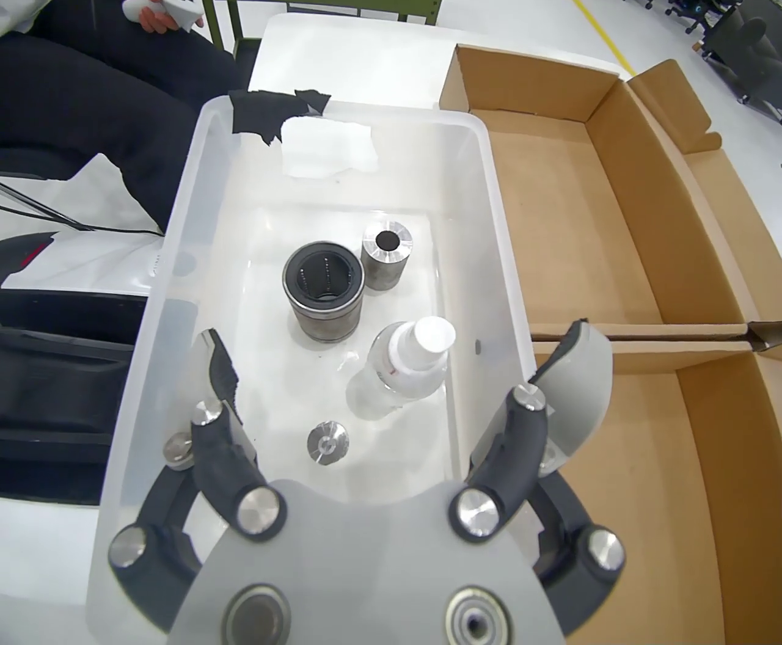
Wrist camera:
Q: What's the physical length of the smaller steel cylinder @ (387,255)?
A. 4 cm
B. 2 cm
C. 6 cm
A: C
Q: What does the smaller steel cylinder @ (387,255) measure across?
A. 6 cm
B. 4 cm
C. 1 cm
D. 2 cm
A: B
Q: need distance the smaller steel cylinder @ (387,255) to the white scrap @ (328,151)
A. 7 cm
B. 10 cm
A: B
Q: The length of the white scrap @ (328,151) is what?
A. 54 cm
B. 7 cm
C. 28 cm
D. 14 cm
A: B
